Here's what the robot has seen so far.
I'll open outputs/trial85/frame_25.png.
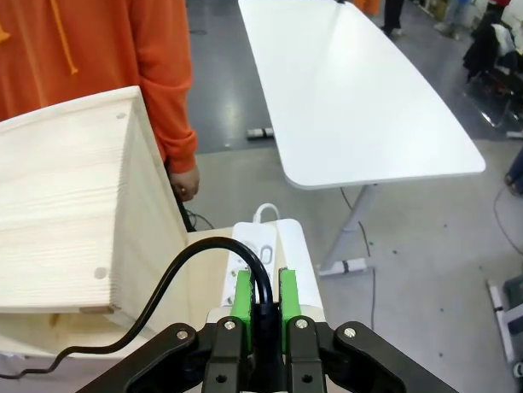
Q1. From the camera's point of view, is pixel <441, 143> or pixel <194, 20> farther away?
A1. Pixel <194, 20>.

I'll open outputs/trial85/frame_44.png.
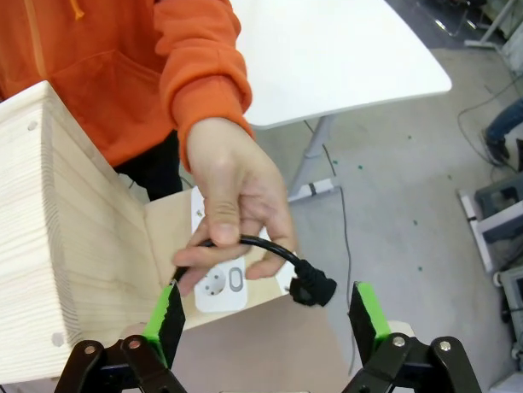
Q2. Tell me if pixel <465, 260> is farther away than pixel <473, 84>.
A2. Nope.

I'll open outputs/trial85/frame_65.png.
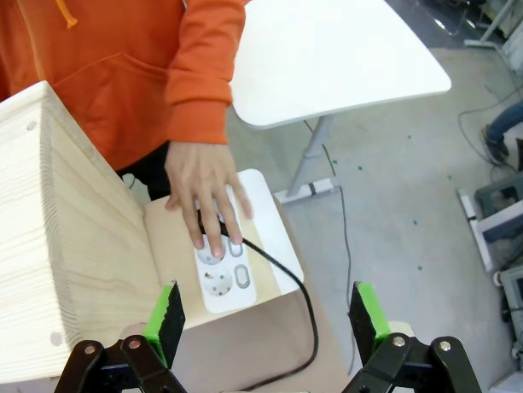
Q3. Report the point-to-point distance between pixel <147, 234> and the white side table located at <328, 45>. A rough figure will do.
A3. 601 mm.

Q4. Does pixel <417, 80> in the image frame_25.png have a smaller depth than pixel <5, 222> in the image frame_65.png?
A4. Nope.

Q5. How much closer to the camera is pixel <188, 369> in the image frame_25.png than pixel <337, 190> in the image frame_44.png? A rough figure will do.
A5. 1432 mm.

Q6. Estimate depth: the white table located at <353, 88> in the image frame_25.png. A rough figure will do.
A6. 865 mm.

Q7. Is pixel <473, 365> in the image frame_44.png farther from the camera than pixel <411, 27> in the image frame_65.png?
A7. Nope.

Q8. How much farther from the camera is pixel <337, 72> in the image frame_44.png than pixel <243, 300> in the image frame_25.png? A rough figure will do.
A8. 543 mm.

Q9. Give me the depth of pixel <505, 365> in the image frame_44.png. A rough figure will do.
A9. 1225 mm.

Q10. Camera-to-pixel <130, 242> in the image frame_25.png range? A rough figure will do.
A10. 212 mm.

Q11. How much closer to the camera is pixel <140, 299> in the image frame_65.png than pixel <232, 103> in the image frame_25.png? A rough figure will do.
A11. 1864 mm.

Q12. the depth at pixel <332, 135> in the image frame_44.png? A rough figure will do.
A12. 1641 mm.

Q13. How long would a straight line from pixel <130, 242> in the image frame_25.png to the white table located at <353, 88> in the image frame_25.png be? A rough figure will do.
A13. 832 mm.

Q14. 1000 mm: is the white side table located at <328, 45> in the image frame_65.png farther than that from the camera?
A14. Nope.

